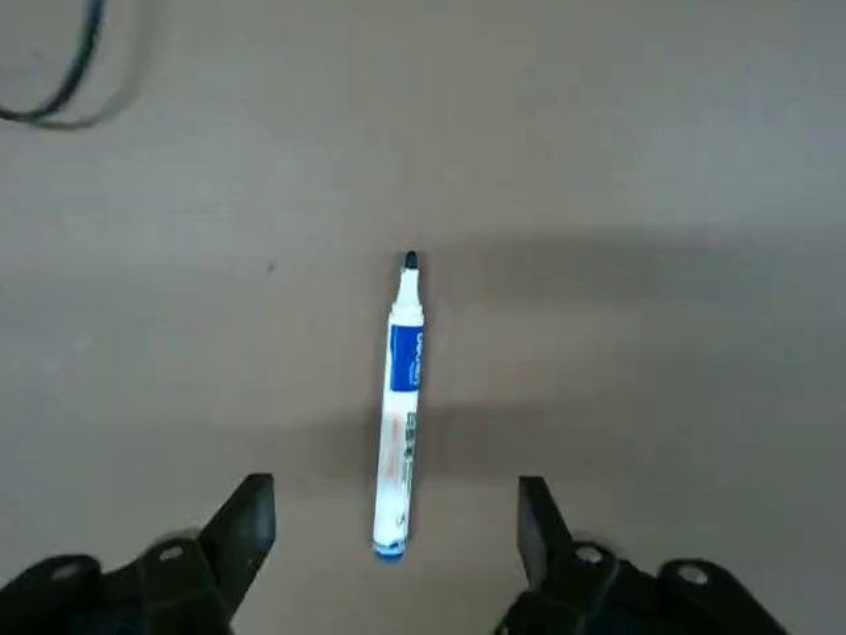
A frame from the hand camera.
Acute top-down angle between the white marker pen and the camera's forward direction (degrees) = 0
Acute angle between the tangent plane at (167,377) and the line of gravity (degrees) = 90
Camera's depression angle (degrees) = 82
